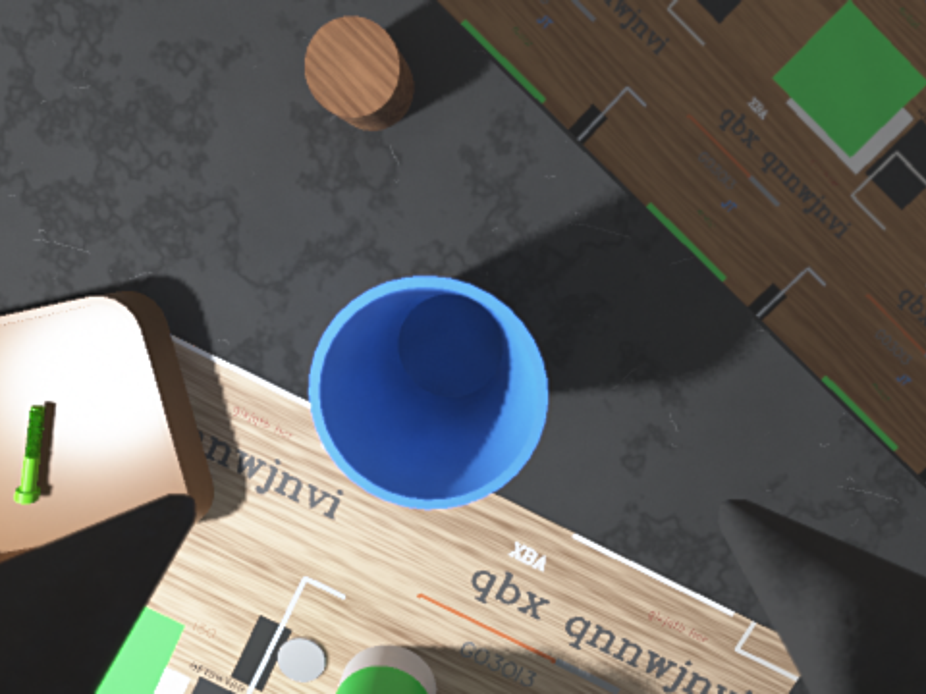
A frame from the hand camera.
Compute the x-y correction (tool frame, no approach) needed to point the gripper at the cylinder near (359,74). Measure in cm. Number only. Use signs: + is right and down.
[-3.3, -8.9]

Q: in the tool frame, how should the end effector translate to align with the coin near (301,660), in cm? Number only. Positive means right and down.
[-7.1, 15.5]

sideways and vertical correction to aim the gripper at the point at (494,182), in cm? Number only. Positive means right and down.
[1.4, -5.3]

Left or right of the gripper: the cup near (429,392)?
left

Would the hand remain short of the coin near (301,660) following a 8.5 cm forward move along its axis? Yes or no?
Yes

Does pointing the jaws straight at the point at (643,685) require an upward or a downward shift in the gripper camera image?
down

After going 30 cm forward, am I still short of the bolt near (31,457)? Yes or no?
No

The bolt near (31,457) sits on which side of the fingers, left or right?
left

